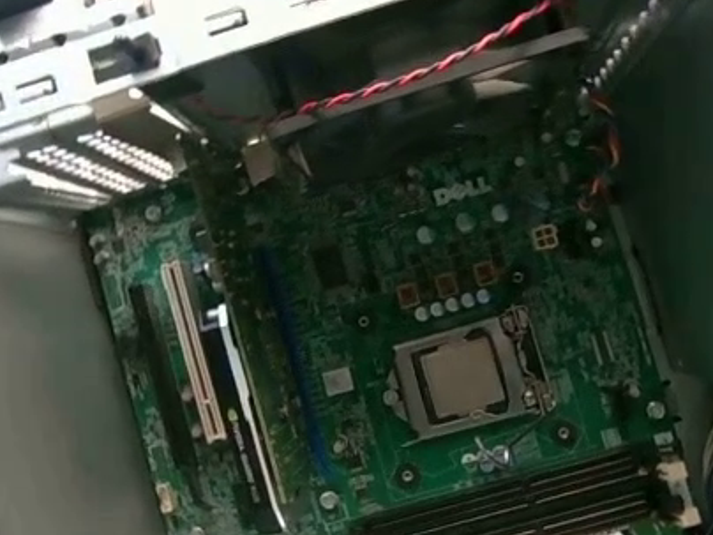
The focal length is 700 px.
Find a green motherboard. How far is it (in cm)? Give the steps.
Position in the image: (403, 357)
Edge pixels: (137, 418), (640, 308)
Apparent size = sqrt((640 - 137)**2 + (418 - 308)**2) = 515 px
Real size ~ 24.5 cm
Depth = focal length * real size / apparent size = 700 * 24.5 / 515 = 33.3 cm
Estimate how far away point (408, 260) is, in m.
0.33
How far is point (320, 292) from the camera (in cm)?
33.4
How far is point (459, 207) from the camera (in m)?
0.33
